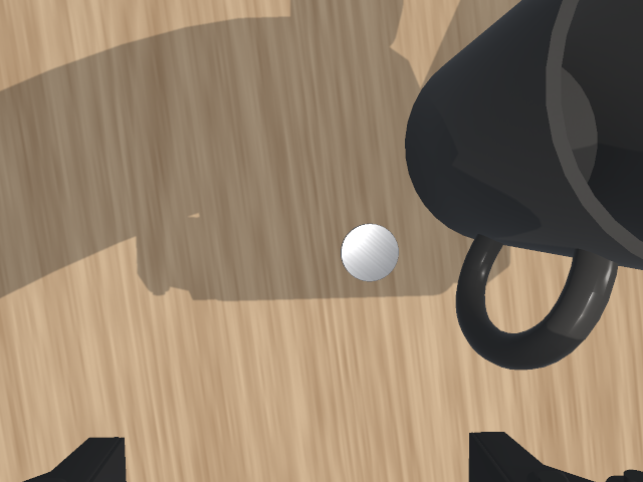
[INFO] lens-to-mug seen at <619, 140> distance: 8 in
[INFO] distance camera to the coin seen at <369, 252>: 8 in
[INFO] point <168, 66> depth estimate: 8 in
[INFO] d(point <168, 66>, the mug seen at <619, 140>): 7 in
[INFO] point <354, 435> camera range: 9 in
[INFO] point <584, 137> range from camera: 9 in
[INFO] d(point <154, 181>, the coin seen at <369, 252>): 4 in
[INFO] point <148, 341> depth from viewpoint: 8 in
